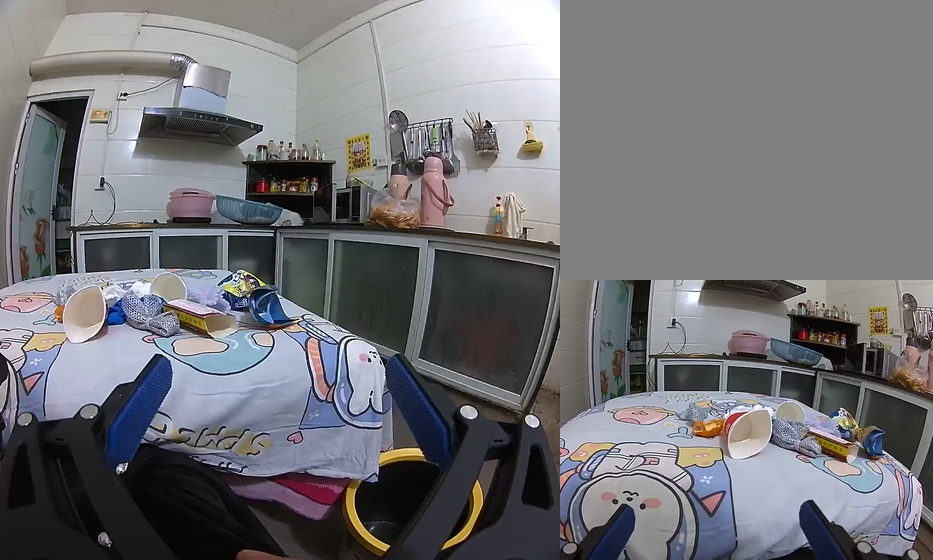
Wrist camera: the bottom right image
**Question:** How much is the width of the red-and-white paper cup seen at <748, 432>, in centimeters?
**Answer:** The red-and-white paper cup seen at <748, 432>: about 6.8 centimetres.

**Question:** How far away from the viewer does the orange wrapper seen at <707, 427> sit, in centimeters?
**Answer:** 39.9 centimetres.

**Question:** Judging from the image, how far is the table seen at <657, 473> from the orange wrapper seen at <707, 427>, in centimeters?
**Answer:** Looks like 16.9 centimetres.

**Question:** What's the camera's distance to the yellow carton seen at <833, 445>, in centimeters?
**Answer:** The camera is 32.1 centimetres from the yellow carton seen at <833, 445>.

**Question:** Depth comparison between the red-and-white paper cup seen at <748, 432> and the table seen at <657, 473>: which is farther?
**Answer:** The red-and-white paper cup is further.

